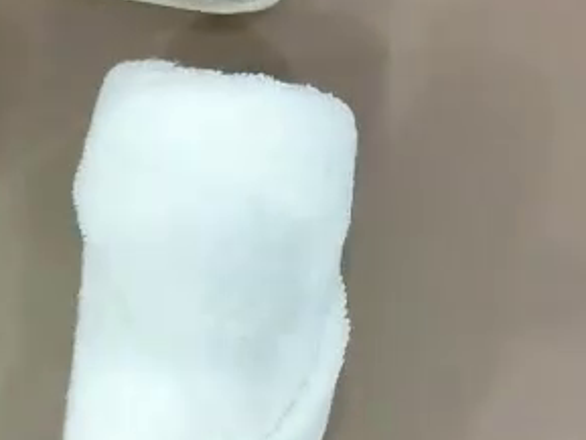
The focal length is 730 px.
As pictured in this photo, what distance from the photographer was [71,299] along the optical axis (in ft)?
0.798

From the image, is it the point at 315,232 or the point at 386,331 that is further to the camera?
the point at 386,331

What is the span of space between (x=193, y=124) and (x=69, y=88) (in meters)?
0.083

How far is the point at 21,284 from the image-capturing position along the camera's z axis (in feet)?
0.793

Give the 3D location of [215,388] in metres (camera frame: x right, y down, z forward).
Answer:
(-0.019, 0.042, 0.181)

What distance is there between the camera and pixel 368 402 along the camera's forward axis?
0.831 ft

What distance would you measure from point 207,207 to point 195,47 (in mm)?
84

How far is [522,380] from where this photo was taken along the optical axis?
0.841 ft

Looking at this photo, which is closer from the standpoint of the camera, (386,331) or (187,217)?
(187,217)

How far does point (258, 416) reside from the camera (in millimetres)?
185

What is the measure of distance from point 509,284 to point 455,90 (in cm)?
6.9

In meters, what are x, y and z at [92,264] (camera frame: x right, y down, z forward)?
(-0.052, 0.011, 0.185)

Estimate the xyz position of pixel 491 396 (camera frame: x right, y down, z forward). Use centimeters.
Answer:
(7.3, 6.2, 25.6)

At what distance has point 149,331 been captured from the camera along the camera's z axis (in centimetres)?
17.8

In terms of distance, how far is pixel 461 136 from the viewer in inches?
9.67

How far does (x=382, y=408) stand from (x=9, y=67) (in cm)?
17.6

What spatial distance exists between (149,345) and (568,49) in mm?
175

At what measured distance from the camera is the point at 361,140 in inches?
9.59

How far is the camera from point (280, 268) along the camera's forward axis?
0.181m

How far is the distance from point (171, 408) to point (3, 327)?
0.096m

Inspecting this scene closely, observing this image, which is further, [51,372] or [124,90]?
[51,372]
